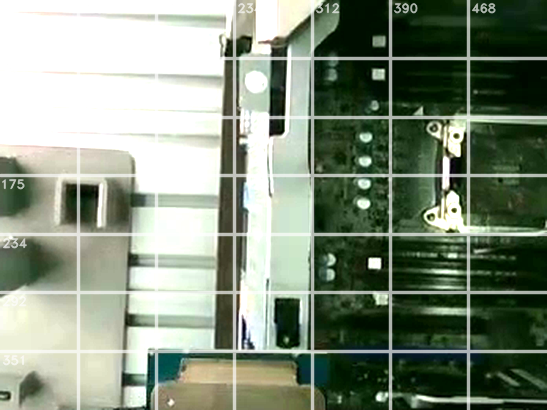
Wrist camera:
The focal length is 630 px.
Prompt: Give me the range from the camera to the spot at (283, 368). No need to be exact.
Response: The depth of the spot at (283, 368) is 16 cm.

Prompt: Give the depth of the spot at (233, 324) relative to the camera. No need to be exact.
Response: The camera's distance to the spot at (233, 324) comes out to 40 cm.

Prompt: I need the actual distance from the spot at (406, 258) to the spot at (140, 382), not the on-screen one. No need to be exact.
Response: The Euclidean distance from the spot at (406, 258) to the spot at (140, 382) measures 19 cm.

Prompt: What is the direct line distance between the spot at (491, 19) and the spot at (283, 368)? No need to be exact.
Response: The Euclidean distance from the spot at (491, 19) to the spot at (283, 368) measures 30 cm.

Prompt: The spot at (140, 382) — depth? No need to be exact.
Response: From the viewpoint of this photo, the spot at (140, 382) is 41 cm away.

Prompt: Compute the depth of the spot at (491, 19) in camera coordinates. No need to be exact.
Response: The camera's distance to the spot at (491, 19) comes out to 39 cm.

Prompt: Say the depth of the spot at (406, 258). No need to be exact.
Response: The range from the camera to the spot at (406, 258) is 40 cm.

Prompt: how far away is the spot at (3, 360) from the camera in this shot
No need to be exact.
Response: From the lens, the spot at (3, 360) is about 39 cm away.

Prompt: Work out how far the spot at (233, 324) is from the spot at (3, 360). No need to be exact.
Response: The distance separating the spot at (233, 324) and the spot at (3, 360) is roughly 15 cm.

